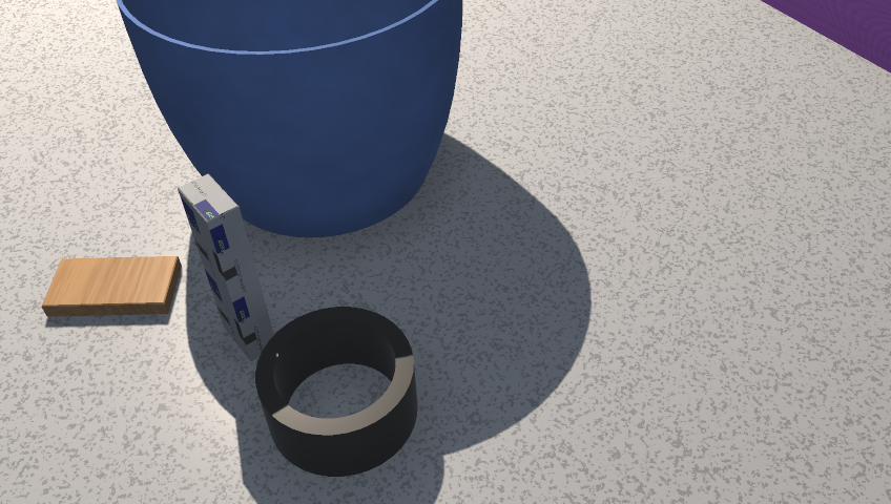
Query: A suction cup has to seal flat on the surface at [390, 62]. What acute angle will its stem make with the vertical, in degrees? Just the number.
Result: 89
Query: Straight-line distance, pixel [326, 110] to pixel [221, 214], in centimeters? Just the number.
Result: 11
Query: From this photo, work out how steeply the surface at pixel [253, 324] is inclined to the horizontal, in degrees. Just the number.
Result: 90
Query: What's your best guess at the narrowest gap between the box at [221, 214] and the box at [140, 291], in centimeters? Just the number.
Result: 5
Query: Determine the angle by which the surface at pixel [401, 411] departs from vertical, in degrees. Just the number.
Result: 0
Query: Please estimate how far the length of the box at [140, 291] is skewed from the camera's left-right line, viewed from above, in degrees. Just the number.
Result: 0
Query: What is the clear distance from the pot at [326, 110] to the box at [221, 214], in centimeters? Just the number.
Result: 5
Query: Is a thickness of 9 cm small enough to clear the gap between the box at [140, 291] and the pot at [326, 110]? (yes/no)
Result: no
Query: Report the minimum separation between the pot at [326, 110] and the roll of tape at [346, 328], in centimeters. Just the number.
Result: 10
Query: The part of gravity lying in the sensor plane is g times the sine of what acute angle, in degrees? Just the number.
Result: 44
